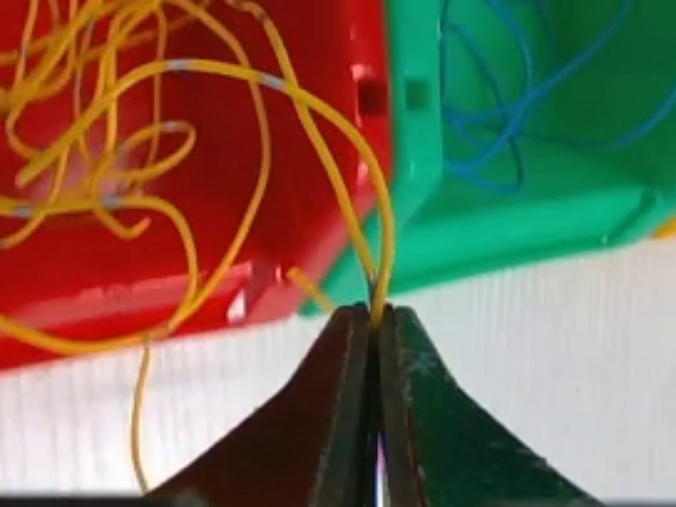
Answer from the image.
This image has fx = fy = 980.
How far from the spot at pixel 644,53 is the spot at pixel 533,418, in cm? 13.0 cm
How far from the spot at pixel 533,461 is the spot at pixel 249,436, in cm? 2.7 cm
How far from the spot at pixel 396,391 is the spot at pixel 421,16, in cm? 10.4 cm
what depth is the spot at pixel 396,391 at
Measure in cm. 10.7 cm
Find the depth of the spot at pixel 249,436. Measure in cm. 9.5 cm
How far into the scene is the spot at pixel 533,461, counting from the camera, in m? 0.087 m
